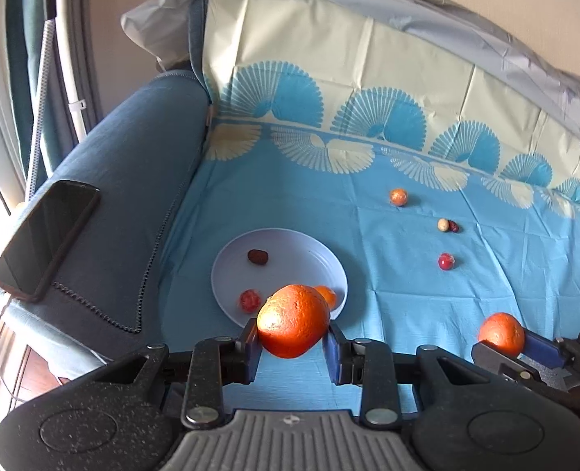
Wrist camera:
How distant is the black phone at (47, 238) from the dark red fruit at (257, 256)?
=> 30.6 cm
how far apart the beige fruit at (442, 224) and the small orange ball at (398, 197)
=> 11.4 cm
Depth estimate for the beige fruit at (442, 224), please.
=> 59.5 cm
